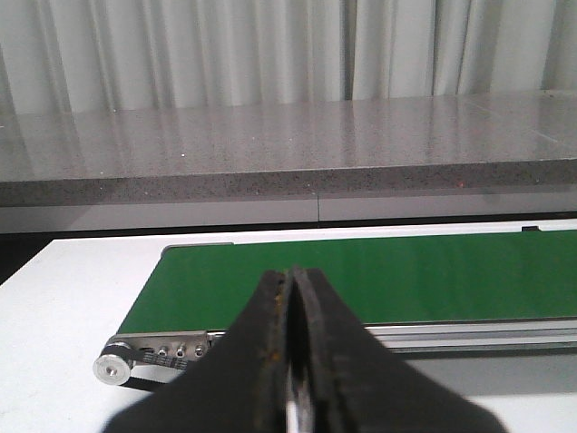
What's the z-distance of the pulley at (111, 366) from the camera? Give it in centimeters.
33.5

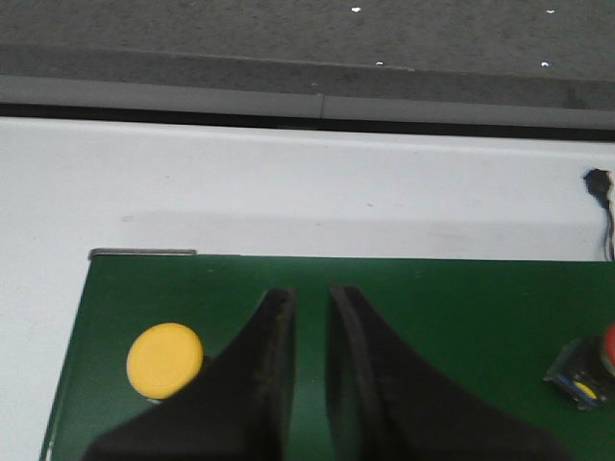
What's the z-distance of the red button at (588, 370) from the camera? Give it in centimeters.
31.0

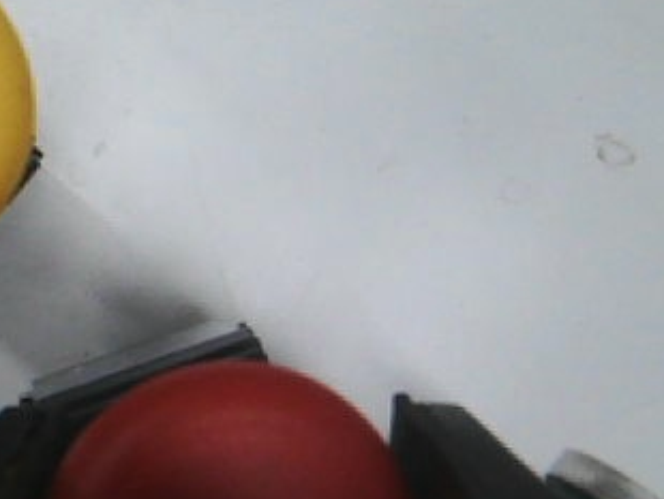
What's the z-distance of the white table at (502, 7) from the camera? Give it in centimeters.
21.4

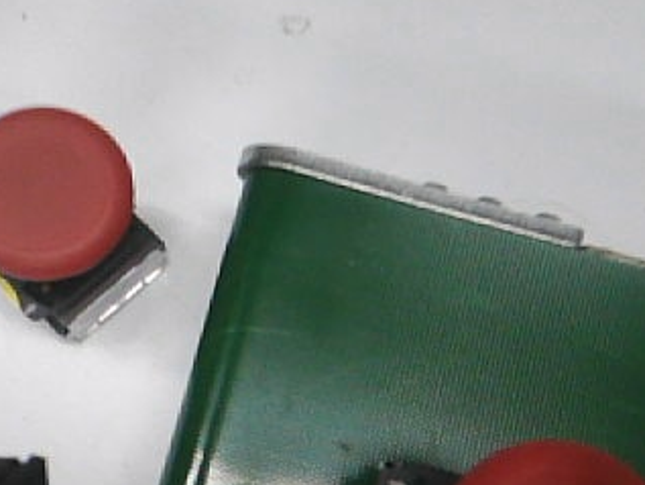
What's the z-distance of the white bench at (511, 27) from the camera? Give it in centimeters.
32.1

